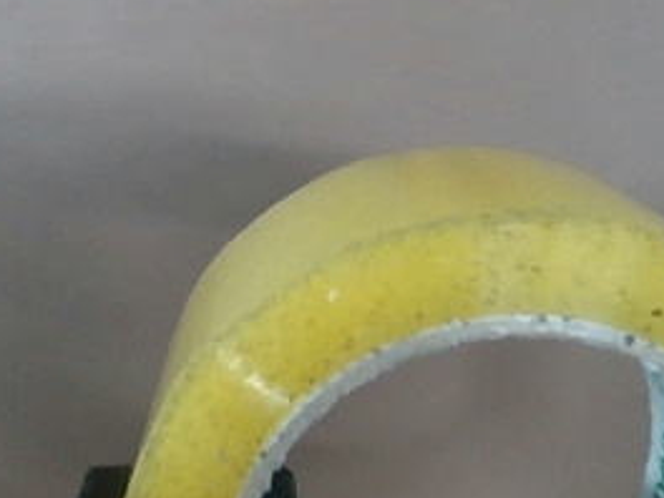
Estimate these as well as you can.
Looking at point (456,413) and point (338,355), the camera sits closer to point (338,355).
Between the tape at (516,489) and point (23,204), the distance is 18.0 centimetres.
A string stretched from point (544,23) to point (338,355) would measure 19.4 centimetres.
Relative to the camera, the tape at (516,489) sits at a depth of 30.9 centimetres.
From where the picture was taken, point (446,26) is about 29.4 centimetres away.
